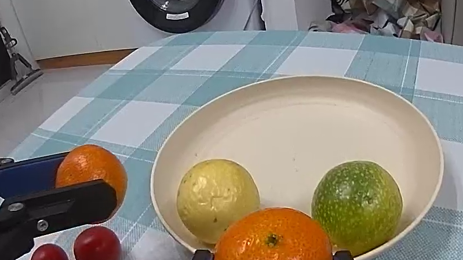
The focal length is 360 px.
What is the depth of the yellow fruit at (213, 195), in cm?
19.3
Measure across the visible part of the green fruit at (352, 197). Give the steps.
Actual span ~ 4.6 cm
Endpoints: (332, 168), (383, 242)
Apparent span = sqrt((383 - 332)**2 + (242 - 168)**2) = 90 px
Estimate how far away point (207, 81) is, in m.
0.386
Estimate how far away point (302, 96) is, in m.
0.305
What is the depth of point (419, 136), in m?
0.235
